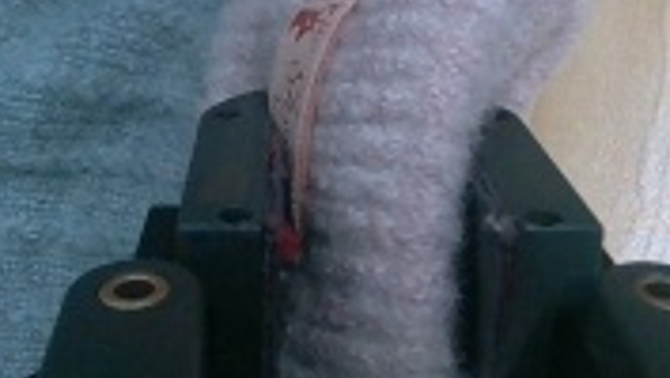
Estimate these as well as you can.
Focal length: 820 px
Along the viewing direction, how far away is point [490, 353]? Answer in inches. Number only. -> 3.2
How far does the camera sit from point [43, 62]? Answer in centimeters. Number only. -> 12.2
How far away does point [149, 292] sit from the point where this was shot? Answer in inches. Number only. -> 2.9
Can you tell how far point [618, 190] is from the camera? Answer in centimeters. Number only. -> 15.9
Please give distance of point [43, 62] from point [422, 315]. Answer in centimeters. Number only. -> 7.2
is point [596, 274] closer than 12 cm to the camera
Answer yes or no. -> Yes.
